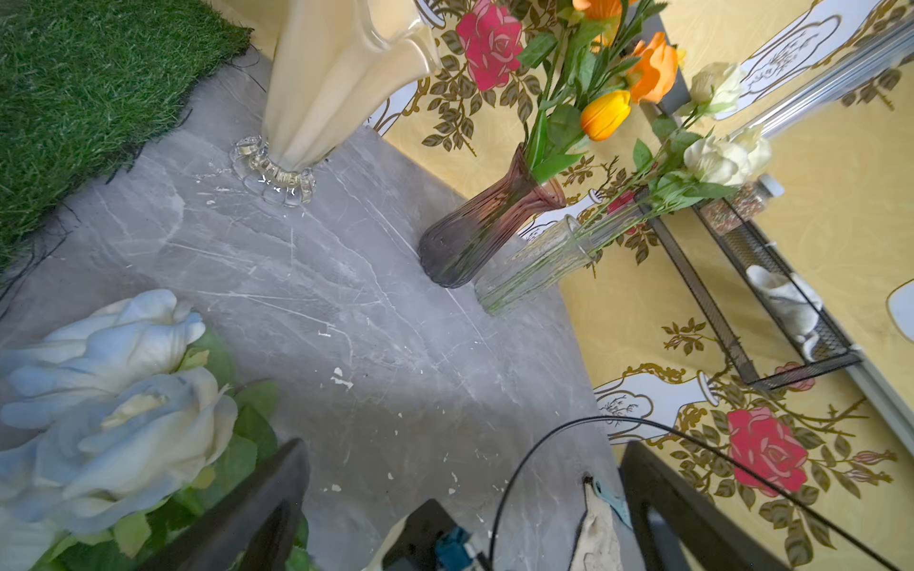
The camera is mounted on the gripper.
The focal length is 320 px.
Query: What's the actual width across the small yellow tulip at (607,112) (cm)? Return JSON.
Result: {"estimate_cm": 3.2}
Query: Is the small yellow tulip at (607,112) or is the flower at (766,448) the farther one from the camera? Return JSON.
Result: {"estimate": "flower"}
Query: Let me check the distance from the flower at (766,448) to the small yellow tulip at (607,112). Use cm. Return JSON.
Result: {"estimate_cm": 63.5}
